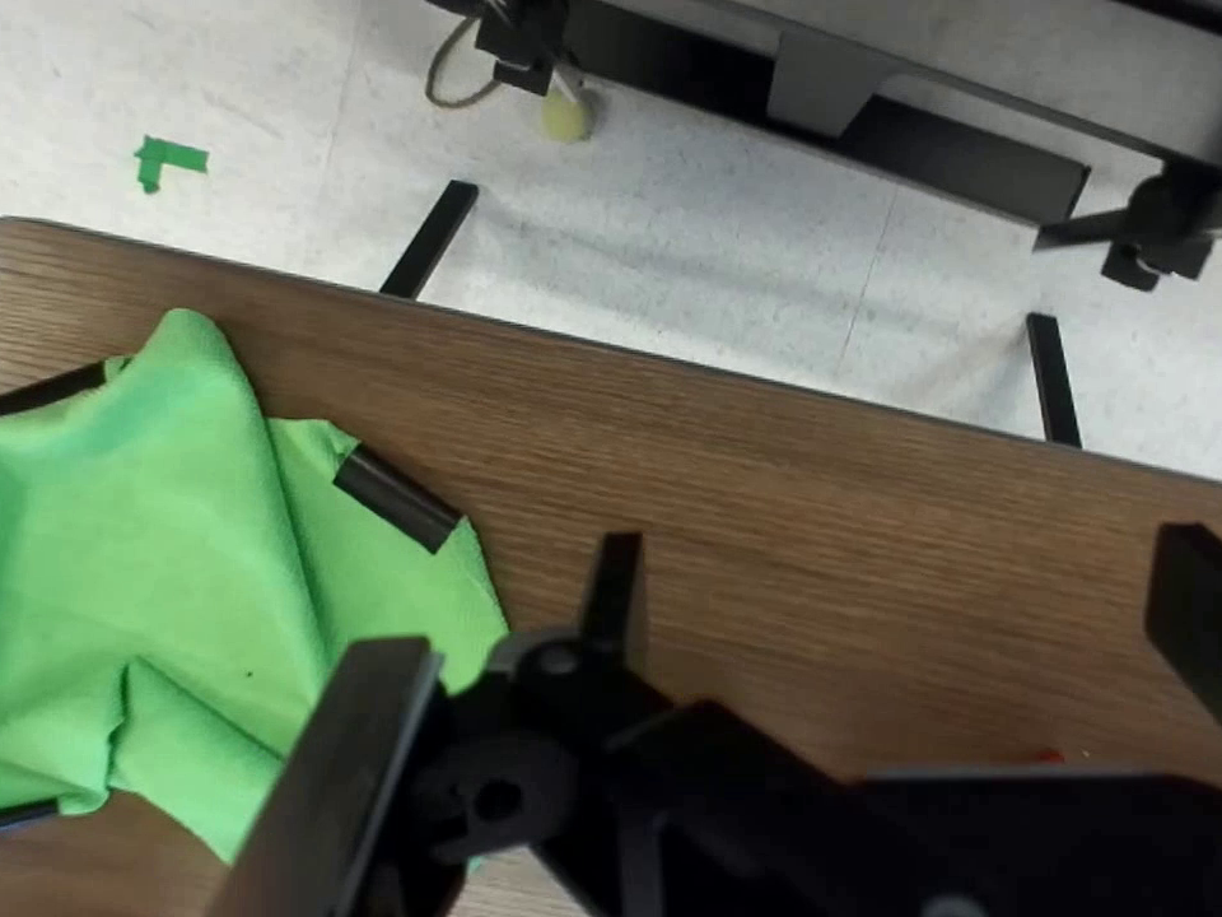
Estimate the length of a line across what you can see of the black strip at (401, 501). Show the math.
Physical span: about 4.9 cm
Opposite edges: (343, 461), (449, 534)
Span in the image = sqrt((449 - 343)^2 + (534 - 461)^2) = 129 px
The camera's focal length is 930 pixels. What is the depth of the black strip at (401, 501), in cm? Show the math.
Distance from the camera = focal length * physical span / span in the image = 930 * 4.9 / 129 = 35.3 cm
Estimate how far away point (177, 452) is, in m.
0.353
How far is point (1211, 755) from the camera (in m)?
0.398
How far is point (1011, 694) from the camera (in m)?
0.396
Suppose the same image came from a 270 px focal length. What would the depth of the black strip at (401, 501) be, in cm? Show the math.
Distance from the camera = focal length * physical span / span in the image = 270 * 4.9 / 129 = 10.3 cm
